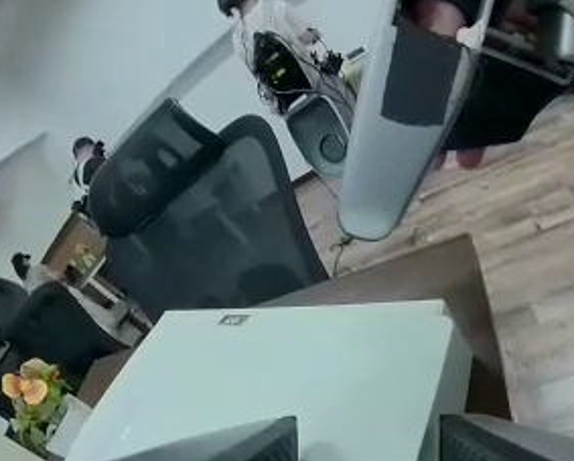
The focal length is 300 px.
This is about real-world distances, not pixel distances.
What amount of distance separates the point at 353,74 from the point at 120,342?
2.135 metres

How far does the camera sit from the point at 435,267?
20.8 centimetres

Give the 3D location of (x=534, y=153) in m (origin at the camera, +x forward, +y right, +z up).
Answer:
(1.246, 1.241, 0.447)

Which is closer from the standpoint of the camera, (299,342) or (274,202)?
(299,342)

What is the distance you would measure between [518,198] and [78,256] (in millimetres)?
5033

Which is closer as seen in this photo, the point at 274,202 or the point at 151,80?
the point at 274,202

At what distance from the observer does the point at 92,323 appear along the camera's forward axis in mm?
986

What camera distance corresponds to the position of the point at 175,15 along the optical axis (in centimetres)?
229.7

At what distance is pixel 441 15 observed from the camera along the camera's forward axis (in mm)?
77

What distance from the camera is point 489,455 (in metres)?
0.063

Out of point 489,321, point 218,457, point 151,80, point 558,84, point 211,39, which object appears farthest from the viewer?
point 151,80

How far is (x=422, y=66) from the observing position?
8.1 centimetres

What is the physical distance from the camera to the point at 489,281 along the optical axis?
3.068 ft

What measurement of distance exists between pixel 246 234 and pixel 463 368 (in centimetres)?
54.4

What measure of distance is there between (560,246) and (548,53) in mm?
1140

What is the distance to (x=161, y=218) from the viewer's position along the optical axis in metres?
0.693

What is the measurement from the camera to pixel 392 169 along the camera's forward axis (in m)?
0.099

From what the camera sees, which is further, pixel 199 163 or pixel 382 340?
pixel 199 163

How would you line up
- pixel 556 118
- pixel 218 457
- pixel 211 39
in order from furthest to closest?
pixel 211 39 → pixel 556 118 → pixel 218 457

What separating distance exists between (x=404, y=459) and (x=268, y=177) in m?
0.568

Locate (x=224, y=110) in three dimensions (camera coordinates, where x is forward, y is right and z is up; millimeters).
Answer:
(2758, -580, 1066)

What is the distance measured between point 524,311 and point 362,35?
7.377ft

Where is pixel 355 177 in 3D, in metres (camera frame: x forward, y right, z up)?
(0.106, 0.024, 0.019)
